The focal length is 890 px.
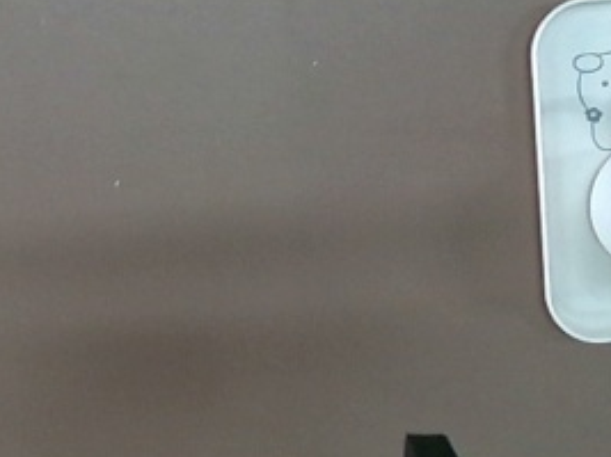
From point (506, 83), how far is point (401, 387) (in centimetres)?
20.5

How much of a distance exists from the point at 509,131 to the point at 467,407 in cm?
18.1

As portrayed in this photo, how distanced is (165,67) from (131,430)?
0.236 meters

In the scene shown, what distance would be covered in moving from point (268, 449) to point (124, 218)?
178 millimetres

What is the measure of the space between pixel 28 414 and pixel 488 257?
0.312 m

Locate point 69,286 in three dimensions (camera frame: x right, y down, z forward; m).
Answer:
(-0.151, 0.037, 0.561)

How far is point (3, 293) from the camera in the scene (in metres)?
0.557

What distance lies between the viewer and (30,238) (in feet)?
1.810

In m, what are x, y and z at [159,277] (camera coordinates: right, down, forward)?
(-0.094, 0.031, 0.565)

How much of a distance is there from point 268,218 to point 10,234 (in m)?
0.164

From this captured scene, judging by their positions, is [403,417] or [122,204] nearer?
[122,204]

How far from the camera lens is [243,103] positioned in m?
0.549

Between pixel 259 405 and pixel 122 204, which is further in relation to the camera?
pixel 259 405

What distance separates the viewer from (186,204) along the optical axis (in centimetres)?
55.8

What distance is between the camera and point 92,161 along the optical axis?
0.546 metres

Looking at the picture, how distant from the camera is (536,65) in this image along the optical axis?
561 millimetres

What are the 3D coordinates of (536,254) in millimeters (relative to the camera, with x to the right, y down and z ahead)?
(145, 15, 588)

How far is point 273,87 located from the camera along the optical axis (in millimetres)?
549

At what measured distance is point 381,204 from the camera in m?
0.571

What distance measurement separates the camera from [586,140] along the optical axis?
0.575 meters

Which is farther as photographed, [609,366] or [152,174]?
[609,366]
